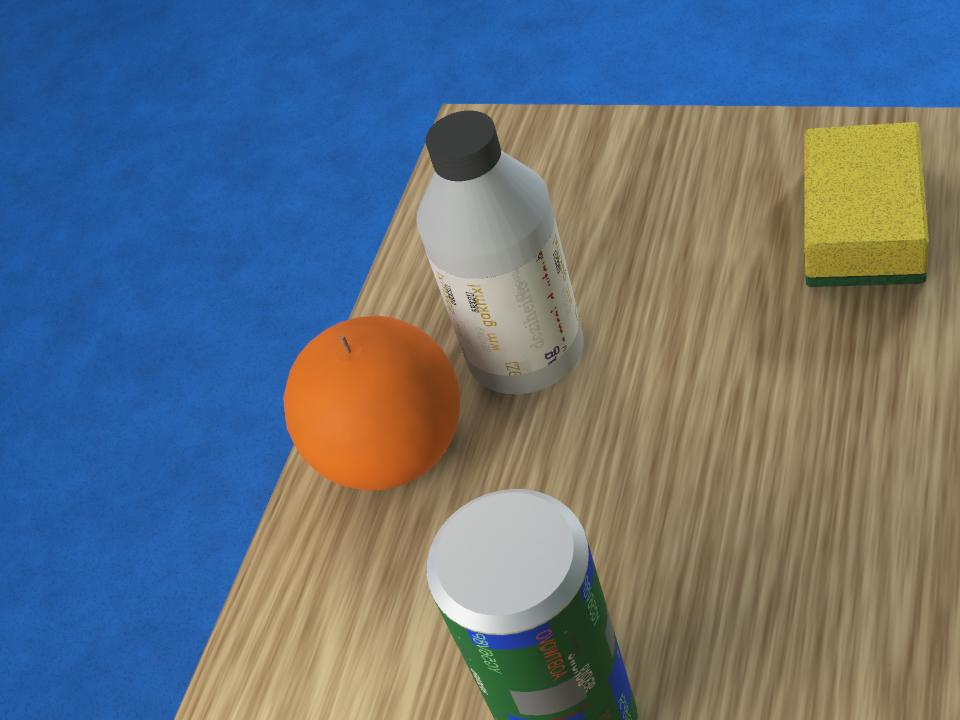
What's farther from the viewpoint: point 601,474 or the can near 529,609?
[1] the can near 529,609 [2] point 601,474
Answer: [2]
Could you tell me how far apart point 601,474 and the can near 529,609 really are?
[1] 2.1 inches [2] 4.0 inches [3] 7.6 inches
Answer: [3]
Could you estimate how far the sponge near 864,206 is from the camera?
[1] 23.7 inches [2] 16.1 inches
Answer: [1]
